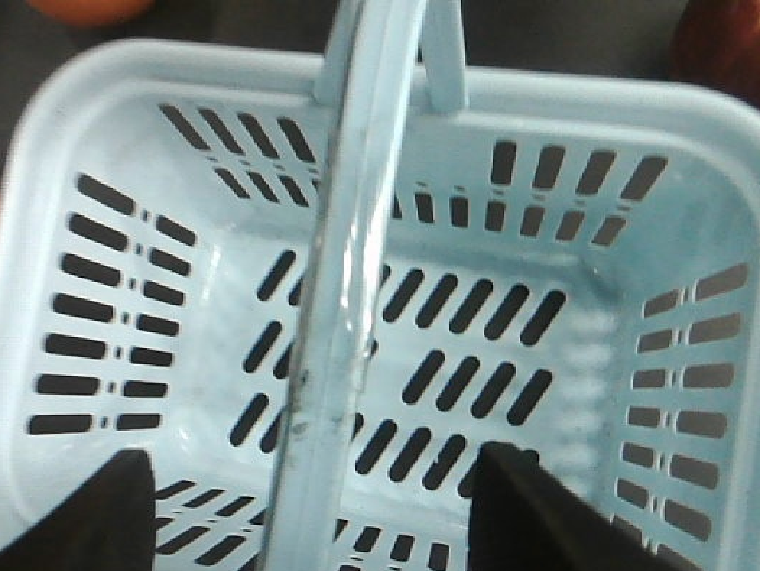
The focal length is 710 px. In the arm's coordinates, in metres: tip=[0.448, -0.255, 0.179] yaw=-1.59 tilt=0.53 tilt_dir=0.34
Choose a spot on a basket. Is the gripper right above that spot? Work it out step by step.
Basket: pixel (574, 295)
Spot straight below the gripper: (327, 491)
Gap right in the image ≈ 0.085 m
Gap up in the image ≈ 0.071 m
Image right, in the arm's axes = (cos(yaw), sin(yaw)) = (cos(-1.59), sin(-1.59)) = (-0.019, -1.000)
Image up, in the arm's axes = (-sin(yaw), cos(yaw)) = (1.000, -0.019)
Move = gap right * image right + gap up * image up = 0.085 * (-0.019, -1.000) + 0.071 * (1.000, -0.019) = (0.069, -0.086) m
Goal = tip + move = (0.448, -0.255) + (0.069, -0.086) = (0.517, -0.341) m
Length of the move = sqrt(0.069^2 + (-0.086)^2) = 0.110 m
Lined up (within 0.02 m)? 0.110 >= 0.02, so no
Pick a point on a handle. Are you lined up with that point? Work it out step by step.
Handle: pixel (376, 32)
Spot straight below the gripper: (327, 491)
Gap right in the image ≈ 0.010 m
Gap up in the image ≈ 0.085 m
Image right, in the arm's axes = (cos(yaw), sin(yaw)) = (cos(-1.59), sin(-1.59)) = (-0.019, -1.000)
Image up, in the arm's axes = (-sin(yaw), cos(yaw)) = (1.000, -0.019)
Move = gap right * image right + gap up * image up = 0.010 * (-0.019, -1.000) + 0.085 * (1.000, -0.019) = (0.085, -0.012) m
Goal = tip + move = (0.448, -0.255) + (0.085, -0.012) = (0.533, -0.267) m
Length of the move = sqrt(0.085^2 + (-0.012)^2) = 0.086 m
Lined up (within 0.02 m)? 0.086 >= 0.02, so no
